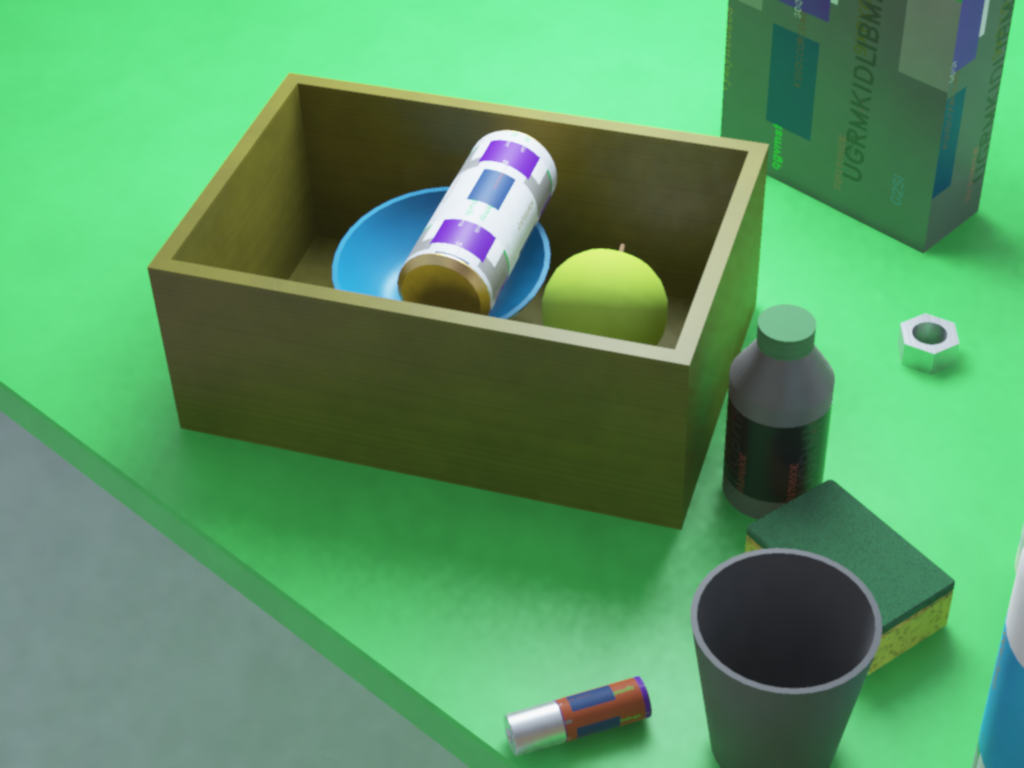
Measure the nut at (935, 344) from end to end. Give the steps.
Real size ≈ 3.5 cm
Opposite edges: (898, 339), (957, 348)
Apparent size = √((957 - 898)² + (348 - 339)²) = 60 px
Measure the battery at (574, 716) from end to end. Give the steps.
Real size ≈ 7.2 cm
Opposite edges: (506, 736), (648, 695)
Apparent size = √((648 - 506)² + (736 - 695)²) = 148 px
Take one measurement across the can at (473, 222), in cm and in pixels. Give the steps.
Real size ≈ 5.1 cm
Opposite edges: (440, 205), (522, 248)
Apparent size = √((522 - 440)² + (248 - 205)²) = 93 px
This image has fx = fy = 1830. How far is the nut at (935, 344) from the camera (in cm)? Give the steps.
Depth = focal length × real size / apparent size = 1830 × 3.5 / 60 = 106.8 cm
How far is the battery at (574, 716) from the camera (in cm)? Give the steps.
Depth = focal length × real size / apparent size = 1830 × 7.2 / 148 = 89.0 cm
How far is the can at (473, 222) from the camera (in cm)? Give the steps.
Depth = focal length × real size / apparent size = 1830 × 5.1 / 93 = 100.4 cm
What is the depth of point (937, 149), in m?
1.114
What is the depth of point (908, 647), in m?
0.925
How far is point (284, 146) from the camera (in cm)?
111.6
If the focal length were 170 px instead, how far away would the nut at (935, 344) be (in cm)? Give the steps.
Depth = focal length × real size / apparent size = 170 × 3.5 / 60 = 9.9 cm
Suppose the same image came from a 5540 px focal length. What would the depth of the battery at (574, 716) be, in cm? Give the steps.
Depth = focal length × real size / apparent size = 5540 × 7.2 / 148 = 269.5 cm
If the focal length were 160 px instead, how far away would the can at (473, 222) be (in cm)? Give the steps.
Depth = focal length × real size / apparent size = 160 × 5.1 / 93 = 8.8 cm
